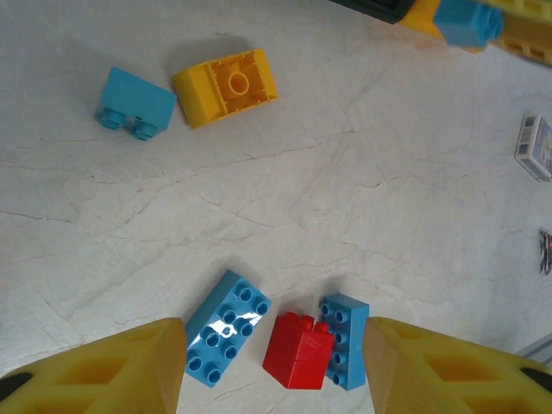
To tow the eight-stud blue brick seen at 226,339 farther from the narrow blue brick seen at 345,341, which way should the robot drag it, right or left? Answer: left
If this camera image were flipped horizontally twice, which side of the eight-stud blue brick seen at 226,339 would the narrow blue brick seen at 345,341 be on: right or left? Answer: right
